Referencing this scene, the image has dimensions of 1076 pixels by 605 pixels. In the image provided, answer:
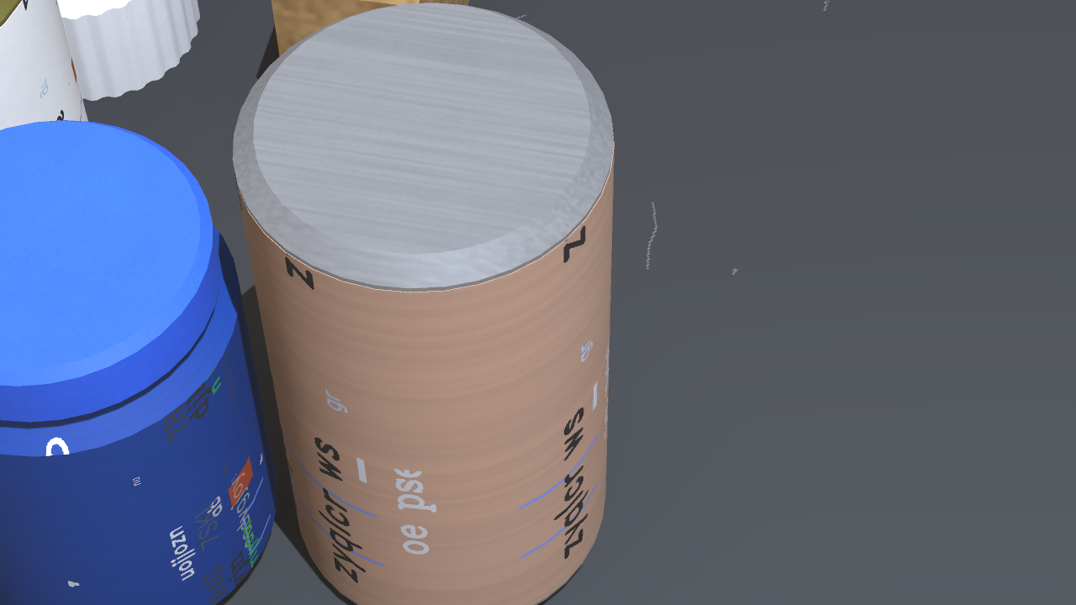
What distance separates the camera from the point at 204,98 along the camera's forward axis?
1.805 ft

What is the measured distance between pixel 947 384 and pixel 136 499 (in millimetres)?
186

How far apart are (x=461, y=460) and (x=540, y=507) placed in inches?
1.18

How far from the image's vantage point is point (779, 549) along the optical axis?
469mm

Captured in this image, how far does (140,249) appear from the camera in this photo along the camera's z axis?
0.40 metres

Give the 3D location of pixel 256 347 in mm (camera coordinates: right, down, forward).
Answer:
(-64, 10, 503)

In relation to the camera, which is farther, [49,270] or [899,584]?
[899,584]

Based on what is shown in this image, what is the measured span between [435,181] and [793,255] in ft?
0.54

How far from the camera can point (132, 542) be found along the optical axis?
1.389 ft

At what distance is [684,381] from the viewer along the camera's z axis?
0.50 m

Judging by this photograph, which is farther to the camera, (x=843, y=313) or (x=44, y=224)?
(x=843, y=313)

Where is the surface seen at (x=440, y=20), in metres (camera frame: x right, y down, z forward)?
(-0.017, -0.050, 0.395)

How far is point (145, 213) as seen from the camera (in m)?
0.40

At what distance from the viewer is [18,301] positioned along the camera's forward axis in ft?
1.29

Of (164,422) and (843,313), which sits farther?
(843,313)

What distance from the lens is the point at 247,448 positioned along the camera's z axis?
0.44 meters

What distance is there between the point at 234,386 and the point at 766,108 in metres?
0.18
